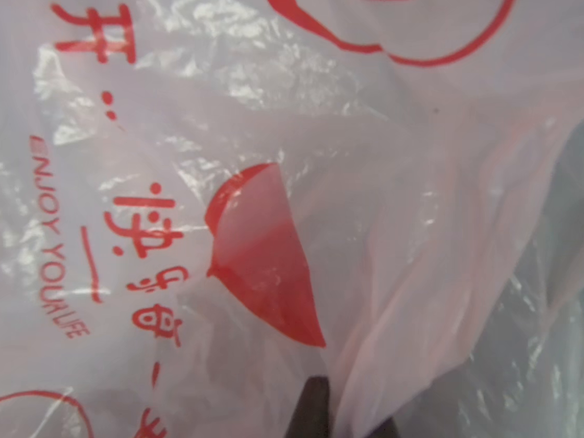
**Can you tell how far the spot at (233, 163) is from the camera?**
It's 11.2 centimeters away.

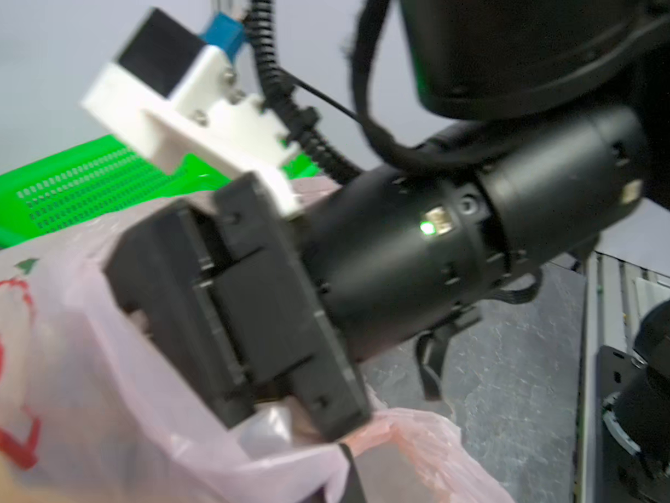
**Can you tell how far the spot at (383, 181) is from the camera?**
It's 10.3 centimeters away.

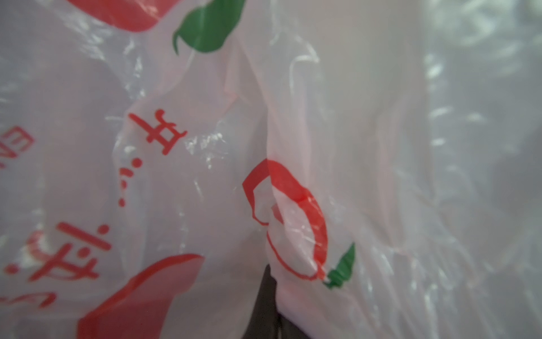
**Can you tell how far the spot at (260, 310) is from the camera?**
It's 6.2 centimeters away.

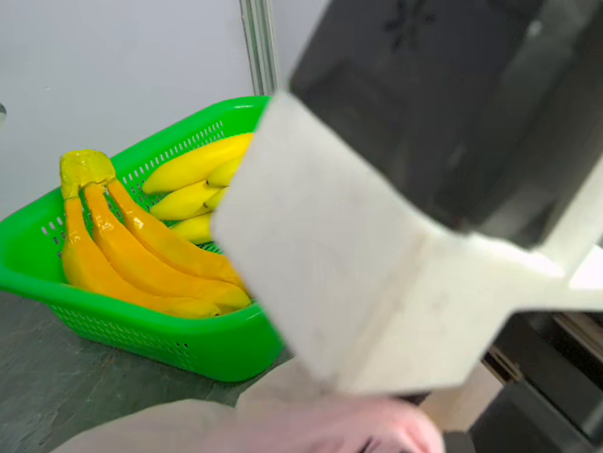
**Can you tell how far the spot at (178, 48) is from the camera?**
It's 73.4 centimeters away.

